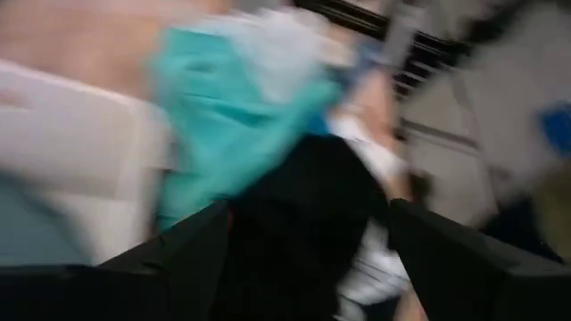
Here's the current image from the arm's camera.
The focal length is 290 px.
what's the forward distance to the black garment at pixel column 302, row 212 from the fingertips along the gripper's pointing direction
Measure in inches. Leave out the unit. 9.0
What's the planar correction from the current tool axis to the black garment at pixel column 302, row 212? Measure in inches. 0.3 right / 5.1 down
